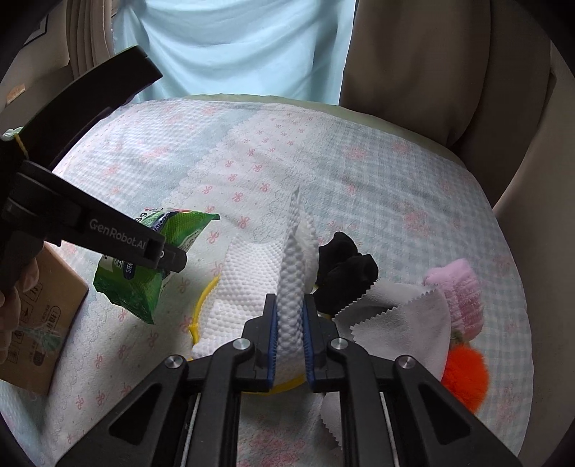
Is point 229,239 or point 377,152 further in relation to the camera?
point 377,152

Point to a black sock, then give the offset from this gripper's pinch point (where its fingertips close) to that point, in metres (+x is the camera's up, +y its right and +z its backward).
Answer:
[345,273], offset (0.018, 0.038, -0.015)

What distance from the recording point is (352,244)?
0.522ft

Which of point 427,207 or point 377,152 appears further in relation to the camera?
point 377,152

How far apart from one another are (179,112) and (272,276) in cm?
54.1

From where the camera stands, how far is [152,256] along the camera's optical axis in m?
0.091

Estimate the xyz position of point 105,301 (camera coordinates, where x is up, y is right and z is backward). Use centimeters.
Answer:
(-5.9, -19.6, -17.1)

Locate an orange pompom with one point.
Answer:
(467,374)

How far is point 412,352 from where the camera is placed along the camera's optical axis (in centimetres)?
10.8

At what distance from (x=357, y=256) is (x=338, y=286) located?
2.6cm

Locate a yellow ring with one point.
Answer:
[201, 302]

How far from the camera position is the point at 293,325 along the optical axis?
10.4 cm

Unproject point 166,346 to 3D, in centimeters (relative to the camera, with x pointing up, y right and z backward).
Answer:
(-8.6, -10.4, -15.4)

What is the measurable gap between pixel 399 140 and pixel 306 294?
1.383 ft

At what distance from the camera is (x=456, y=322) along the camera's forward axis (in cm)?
13.4

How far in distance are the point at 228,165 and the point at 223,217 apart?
105mm

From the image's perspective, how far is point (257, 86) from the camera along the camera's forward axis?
0.708 m

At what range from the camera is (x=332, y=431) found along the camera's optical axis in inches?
3.76

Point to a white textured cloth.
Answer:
(293, 273)

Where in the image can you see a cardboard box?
(40, 323)

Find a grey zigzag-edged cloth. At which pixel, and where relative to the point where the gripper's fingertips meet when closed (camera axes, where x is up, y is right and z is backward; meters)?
[403,323], offset (-0.011, 0.069, 0.013)

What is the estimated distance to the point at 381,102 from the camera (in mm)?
470

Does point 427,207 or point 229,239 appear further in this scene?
point 427,207
